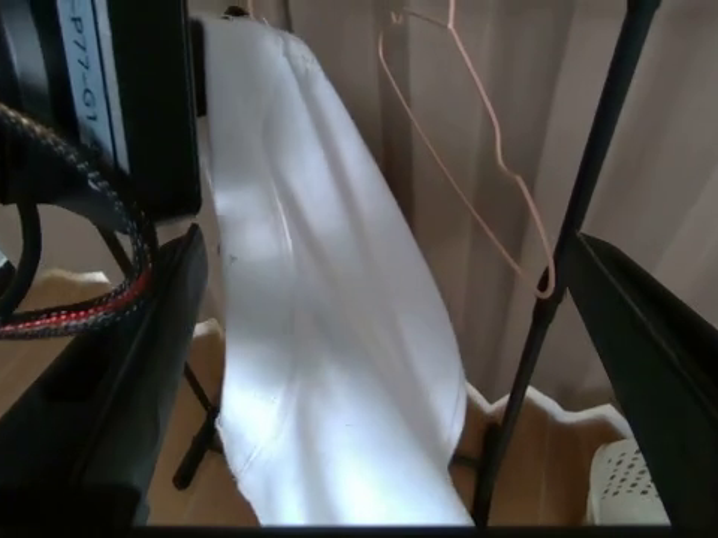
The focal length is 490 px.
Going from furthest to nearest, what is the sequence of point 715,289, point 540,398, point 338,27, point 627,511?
point 540,398 → point 627,511 → point 715,289 → point 338,27

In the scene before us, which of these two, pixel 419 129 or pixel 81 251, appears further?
pixel 81 251

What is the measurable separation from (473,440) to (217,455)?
70.5 cm

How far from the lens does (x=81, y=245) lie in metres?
1.539

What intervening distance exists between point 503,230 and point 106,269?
131.3 cm

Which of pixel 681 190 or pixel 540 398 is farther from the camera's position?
pixel 540 398

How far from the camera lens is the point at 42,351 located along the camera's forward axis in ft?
5.190

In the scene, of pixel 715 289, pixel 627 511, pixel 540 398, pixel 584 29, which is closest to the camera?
pixel 584 29

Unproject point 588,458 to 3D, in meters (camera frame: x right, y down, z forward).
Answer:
(0.605, 0.498, 1.277)

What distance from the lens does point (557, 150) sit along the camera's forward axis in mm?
753

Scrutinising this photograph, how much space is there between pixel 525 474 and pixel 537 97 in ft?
3.205

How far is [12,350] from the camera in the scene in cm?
158.2

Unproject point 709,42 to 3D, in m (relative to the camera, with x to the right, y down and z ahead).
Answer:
(0.446, -0.288, 0.619)

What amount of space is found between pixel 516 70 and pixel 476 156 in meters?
0.163

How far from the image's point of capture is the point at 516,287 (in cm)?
99.7

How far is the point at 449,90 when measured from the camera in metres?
0.753

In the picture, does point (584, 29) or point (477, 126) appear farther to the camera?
point (477, 126)

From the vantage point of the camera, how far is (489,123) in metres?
0.773

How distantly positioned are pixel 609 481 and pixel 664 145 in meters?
0.735

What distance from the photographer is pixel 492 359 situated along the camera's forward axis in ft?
3.980

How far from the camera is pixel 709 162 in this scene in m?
0.717

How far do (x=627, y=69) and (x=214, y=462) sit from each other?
4.288 feet

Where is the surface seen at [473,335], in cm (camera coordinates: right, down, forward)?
(28.1, 16.3, 119.3)
